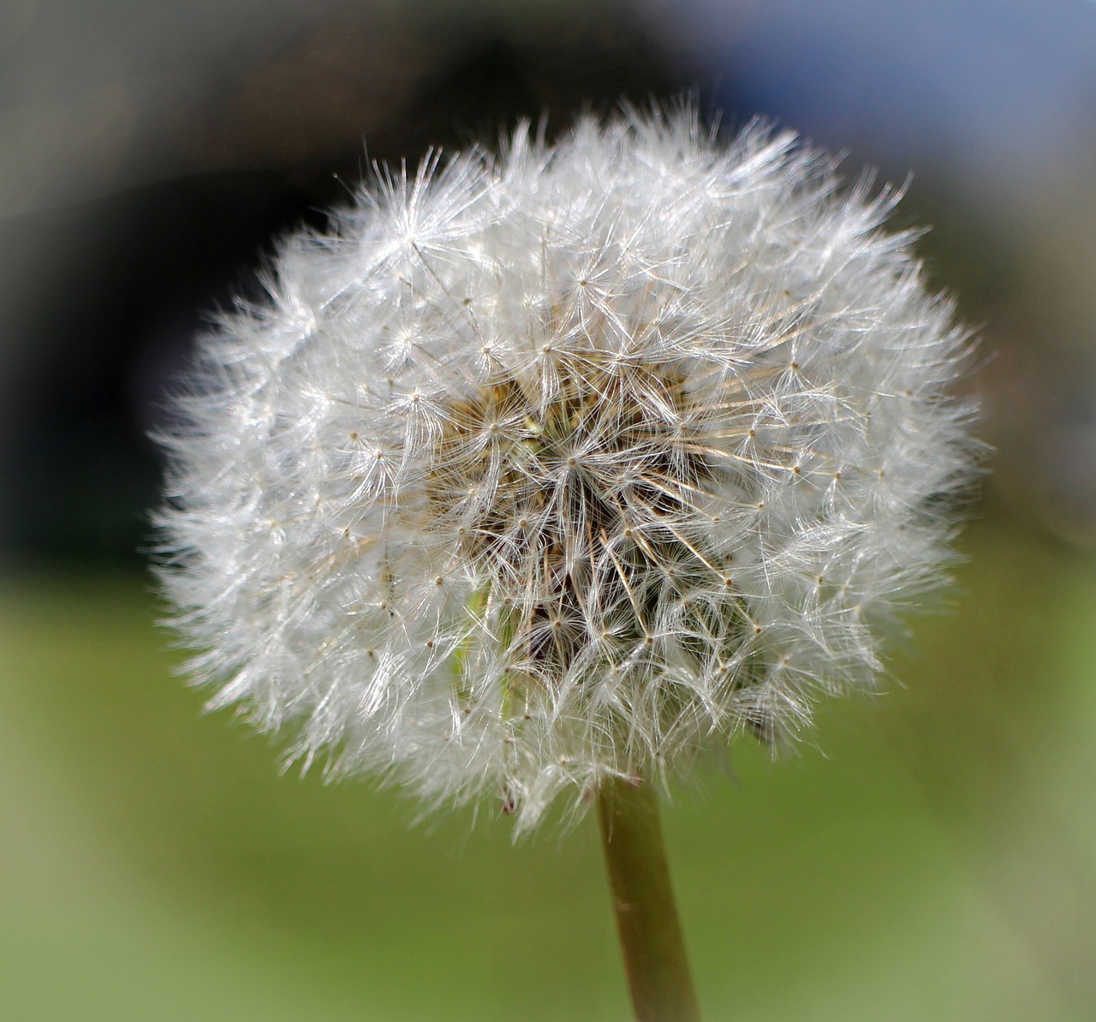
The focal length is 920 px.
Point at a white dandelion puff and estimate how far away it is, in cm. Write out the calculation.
Position in the image: (566, 461)
Edges: (176, 603), (950, 318)
Span in the image = √((950 − 176)² + (603 − 318)²) = 825 px
Actual span ≈ 4.5 cm
Depth = focal length × actual span ÷ span in the image = 920 × 4.5 ÷ 825 = 5.0 cm
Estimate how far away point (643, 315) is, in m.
0.049
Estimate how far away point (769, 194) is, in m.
0.057
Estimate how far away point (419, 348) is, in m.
0.050
